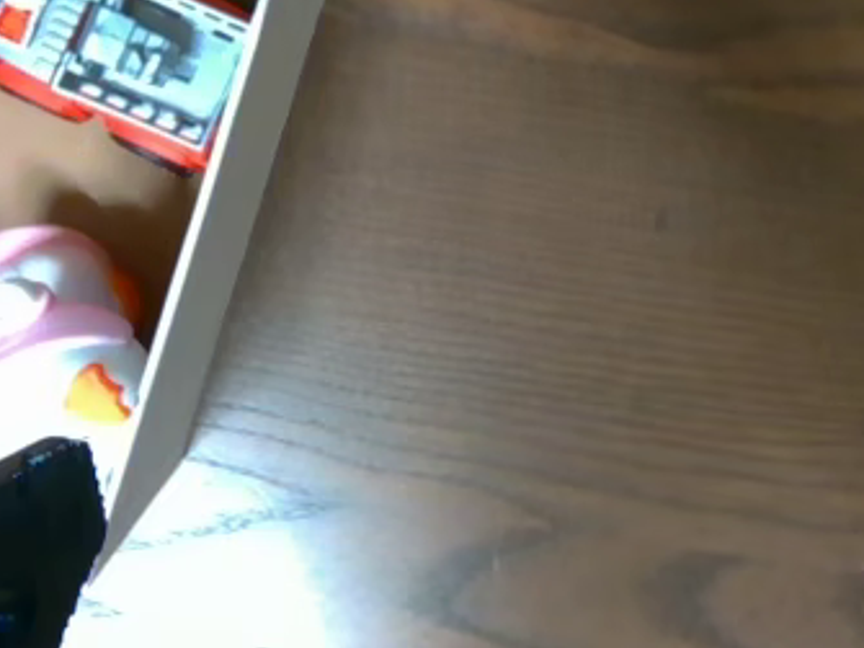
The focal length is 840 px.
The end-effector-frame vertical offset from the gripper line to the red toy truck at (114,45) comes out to 1.2 centimeters up.
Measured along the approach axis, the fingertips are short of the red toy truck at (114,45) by 17.0 centimeters.
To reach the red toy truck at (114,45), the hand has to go left.
